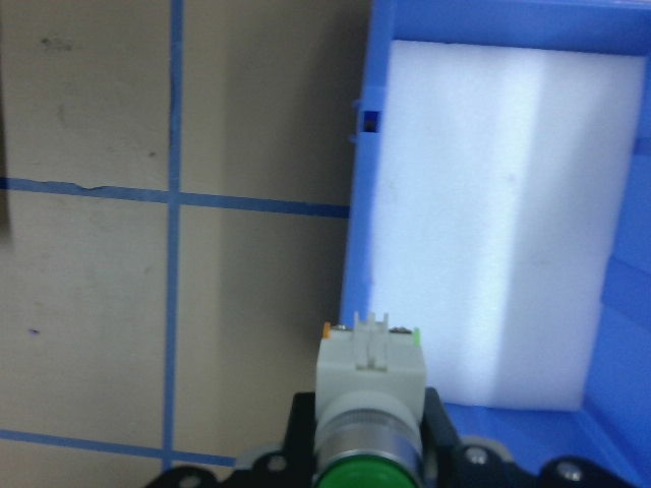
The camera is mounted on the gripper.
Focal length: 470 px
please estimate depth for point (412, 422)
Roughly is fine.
around 13 cm
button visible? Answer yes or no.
yes
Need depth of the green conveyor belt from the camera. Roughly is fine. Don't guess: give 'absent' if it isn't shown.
absent
